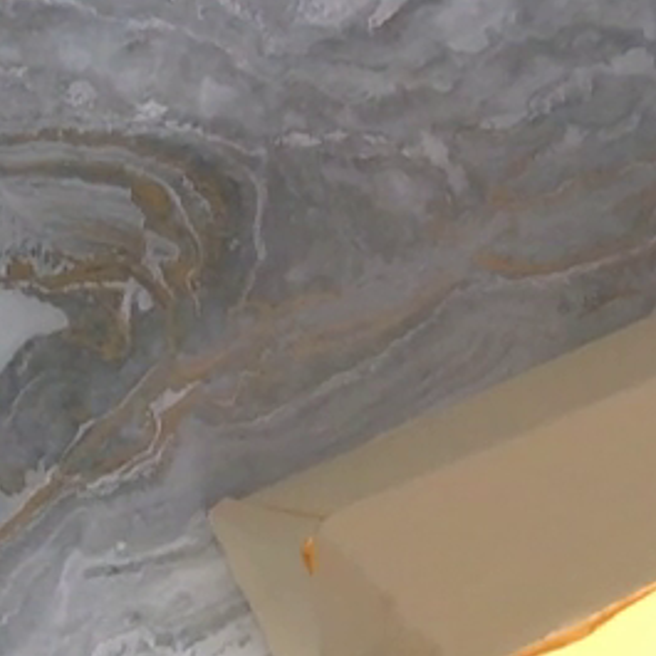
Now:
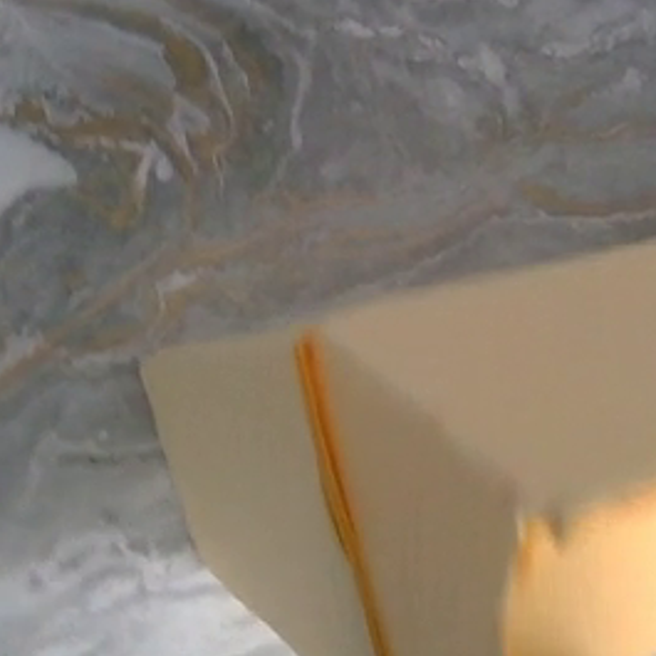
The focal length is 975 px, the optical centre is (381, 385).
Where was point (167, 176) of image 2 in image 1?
[148, 306]
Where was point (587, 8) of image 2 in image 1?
[521, 78]
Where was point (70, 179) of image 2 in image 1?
[63, 324]
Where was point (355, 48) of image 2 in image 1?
[304, 158]
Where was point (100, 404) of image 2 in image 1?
[115, 520]
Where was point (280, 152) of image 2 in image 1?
[248, 266]
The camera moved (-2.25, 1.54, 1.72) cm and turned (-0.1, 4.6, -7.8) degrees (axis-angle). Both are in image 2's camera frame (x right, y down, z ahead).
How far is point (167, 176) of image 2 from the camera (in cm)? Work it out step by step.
Match in image 1: (148, 306)
Lens distortion: small
Corrected for the turn = (148, 306) rotated by (0.1, -4.6, 7.8) degrees = (77, 266)
Parallax in x = 77 - 167 = -90 px
Pixels from centre = 77 - 381 = -304 px
Depth = (focal length * move right - pixels from centre * move ahead) / parallax = (975 * (-2.25) - (-304) * 1.72) / (-90) = (-2193.75 - (-522.88)) / (-90) = -1670.87 / (-90) = 18.6 cm
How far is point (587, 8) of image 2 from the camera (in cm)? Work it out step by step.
Match in image 1: (521, 78)
Lens distortion: small
Corrected for the turn = (521, 78) rotated by (0.1, -4.6, 7.8) degrees = (482, 96)
Parallax in x = 482 - 587 = -105 px
Pixels from centre = 482 - 381 = 101 px
Depth = (focal length * move right - pixels from centre * move ahead) / parallax = (975 * (-2.25) - 101 * 1.72) / (-105) = (-2193.75 - 173.72) / (-105) = -2367.47 / (-105) = 22.5 cm
